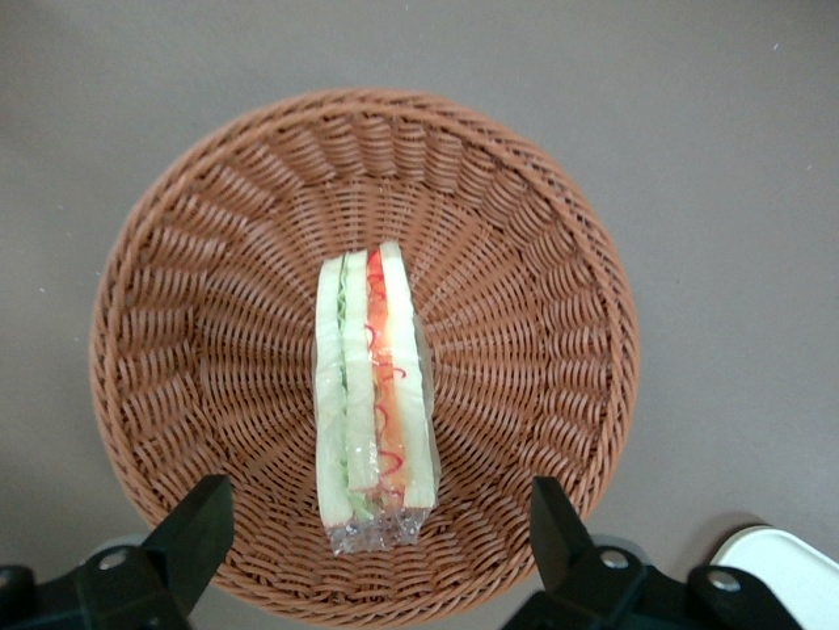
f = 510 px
### how much to nudge the hand left or right for the reddish-brown woven basket located at x=525, y=263
(in centimeters)
7.6 right

### How far forward along the tool axis does the reddish-brown woven basket located at x=525, y=263 sit relative to the gripper's fingertips (centimeters)? Leave out the unit.
16.2

### For pointing straight at the reddish-brown woven basket located at x=525, y=263, is the needed shift up or down in the camera frame?
up

